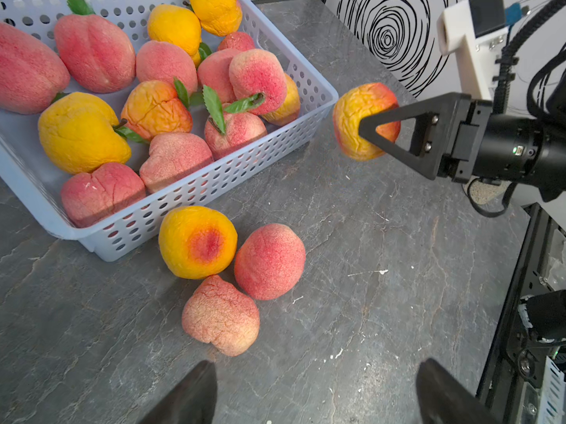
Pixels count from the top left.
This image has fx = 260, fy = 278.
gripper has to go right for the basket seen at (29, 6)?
no

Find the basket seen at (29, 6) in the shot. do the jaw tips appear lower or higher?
lower

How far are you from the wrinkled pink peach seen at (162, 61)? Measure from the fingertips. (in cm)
34.7

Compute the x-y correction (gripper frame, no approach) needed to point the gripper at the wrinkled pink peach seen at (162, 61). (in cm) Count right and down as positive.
-17.4, -10.5

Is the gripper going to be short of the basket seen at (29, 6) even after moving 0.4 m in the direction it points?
no

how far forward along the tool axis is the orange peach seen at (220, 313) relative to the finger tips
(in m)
0.103

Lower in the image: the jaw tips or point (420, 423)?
point (420, 423)

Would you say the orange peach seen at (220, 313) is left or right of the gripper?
left

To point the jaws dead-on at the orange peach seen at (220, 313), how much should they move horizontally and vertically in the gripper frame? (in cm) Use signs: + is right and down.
-8.0, 7.7

